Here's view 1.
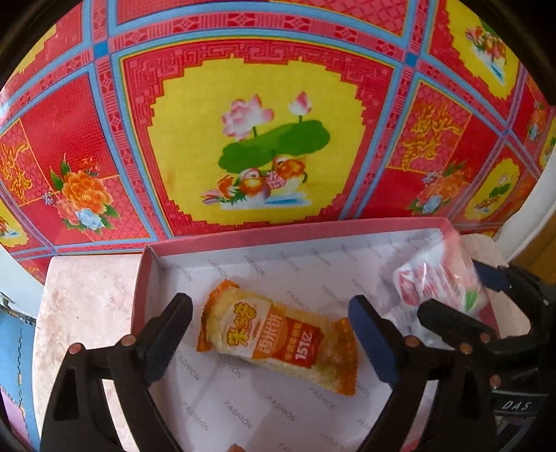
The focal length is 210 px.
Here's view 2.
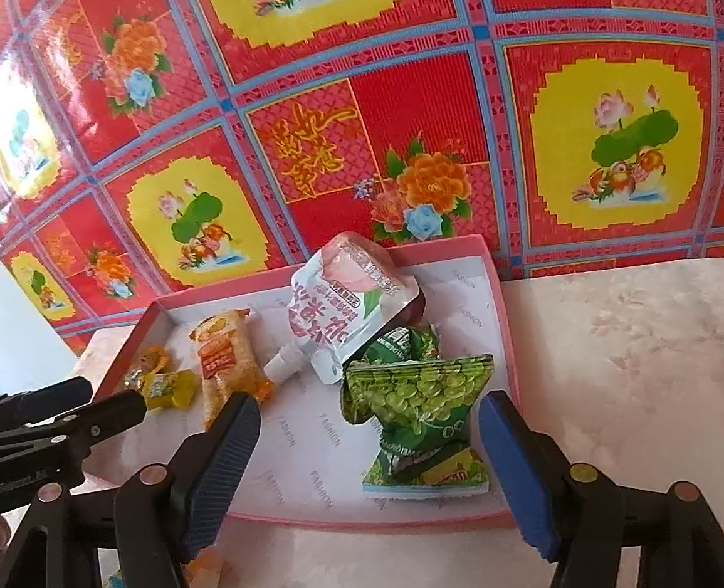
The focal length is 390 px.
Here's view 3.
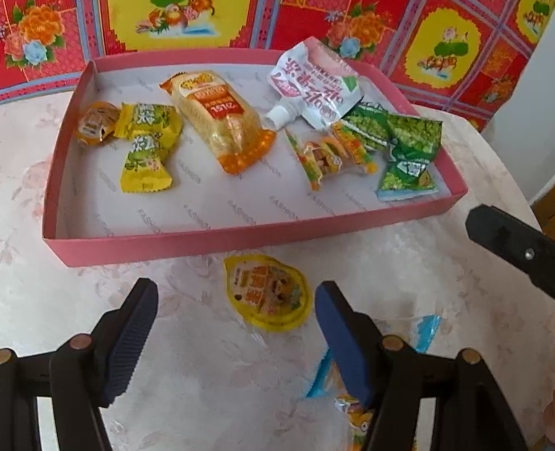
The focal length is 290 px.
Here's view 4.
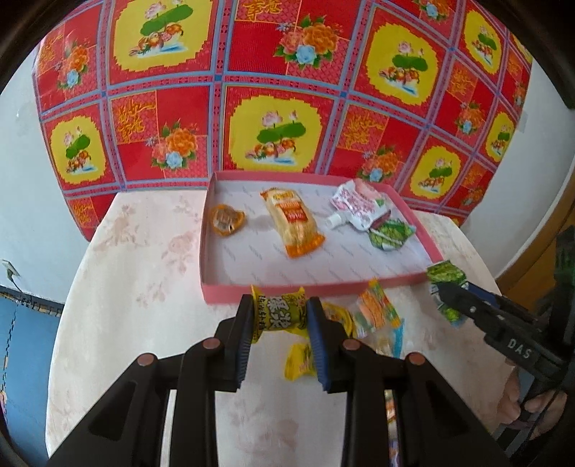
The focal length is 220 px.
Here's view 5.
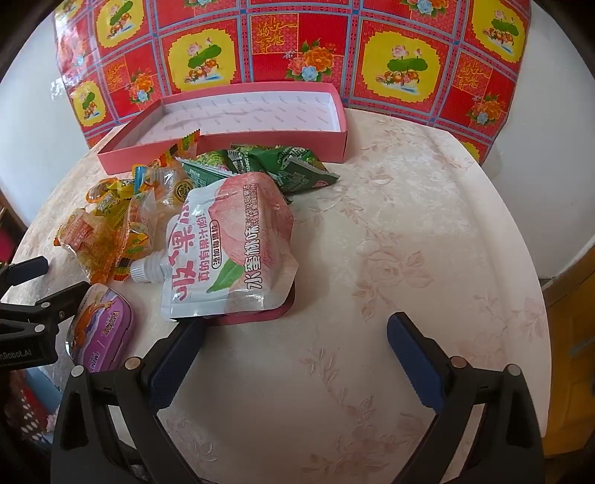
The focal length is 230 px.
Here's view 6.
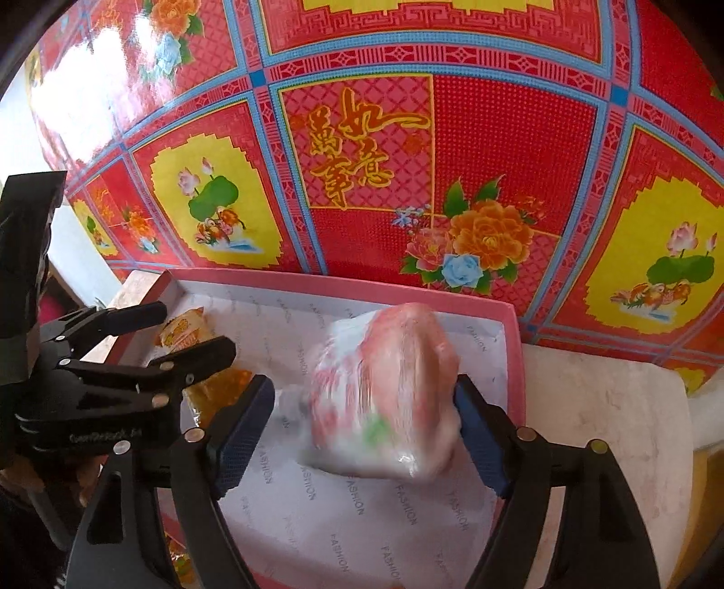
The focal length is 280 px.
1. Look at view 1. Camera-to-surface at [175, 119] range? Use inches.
3.2 in.
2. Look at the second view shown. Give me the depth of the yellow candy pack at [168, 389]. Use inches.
9.2 in.
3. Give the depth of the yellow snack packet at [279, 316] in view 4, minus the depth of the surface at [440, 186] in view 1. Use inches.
-1.3 in.
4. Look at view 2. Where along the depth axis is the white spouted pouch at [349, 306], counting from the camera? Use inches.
8.4 in.
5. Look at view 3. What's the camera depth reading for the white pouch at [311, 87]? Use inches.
8.1 in.
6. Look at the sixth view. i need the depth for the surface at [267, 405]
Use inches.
3.6 in.
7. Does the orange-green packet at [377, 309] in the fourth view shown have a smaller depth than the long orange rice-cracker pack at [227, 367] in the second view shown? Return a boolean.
True
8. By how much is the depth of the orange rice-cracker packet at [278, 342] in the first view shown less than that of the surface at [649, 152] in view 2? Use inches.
2.4 in.
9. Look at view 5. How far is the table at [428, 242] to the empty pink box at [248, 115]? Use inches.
10.0 in.
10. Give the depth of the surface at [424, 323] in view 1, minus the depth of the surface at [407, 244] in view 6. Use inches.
-1.9 in.
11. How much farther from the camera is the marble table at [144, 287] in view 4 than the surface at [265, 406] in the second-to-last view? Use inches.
3.5 in.
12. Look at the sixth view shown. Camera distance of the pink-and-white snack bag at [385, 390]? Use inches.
3.8 in.
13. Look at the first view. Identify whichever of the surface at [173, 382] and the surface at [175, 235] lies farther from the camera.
The surface at [175, 235].
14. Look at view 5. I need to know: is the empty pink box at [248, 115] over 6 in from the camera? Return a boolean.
True
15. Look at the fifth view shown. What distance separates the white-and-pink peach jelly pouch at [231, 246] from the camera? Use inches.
3.7 in.
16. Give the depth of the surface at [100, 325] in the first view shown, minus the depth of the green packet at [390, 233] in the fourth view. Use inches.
-5.0 in.
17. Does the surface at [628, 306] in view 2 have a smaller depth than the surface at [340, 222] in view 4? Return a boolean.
True
